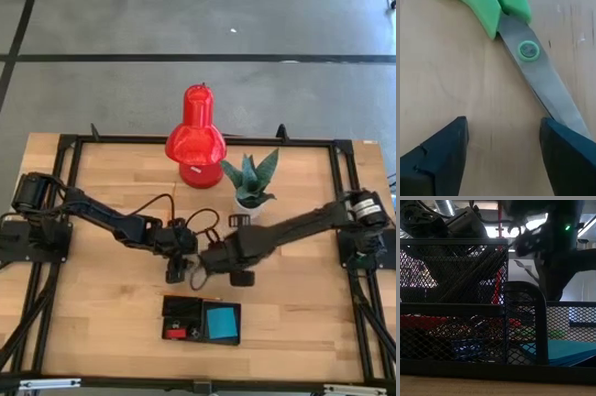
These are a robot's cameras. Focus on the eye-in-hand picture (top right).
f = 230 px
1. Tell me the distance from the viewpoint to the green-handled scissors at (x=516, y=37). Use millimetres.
117 mm
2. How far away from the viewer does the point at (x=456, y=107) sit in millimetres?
106 mm
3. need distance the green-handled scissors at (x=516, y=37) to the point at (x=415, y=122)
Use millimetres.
64 mm
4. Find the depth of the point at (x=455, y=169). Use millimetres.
83 mm
